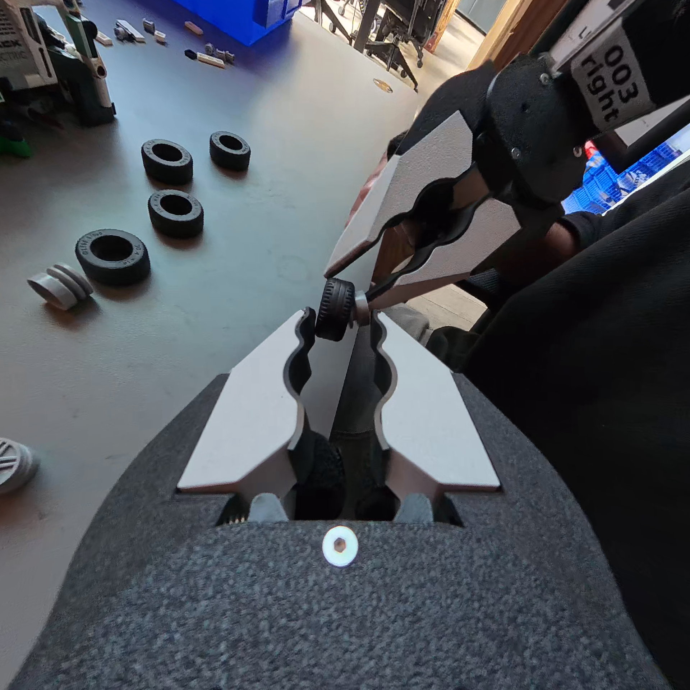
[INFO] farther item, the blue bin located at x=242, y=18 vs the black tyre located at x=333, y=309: blue bin
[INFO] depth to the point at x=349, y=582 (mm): 45
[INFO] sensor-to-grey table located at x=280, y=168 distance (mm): 258
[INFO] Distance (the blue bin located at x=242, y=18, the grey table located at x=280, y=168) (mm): 218
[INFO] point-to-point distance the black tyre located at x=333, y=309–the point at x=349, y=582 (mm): 99
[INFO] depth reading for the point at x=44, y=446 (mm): 115
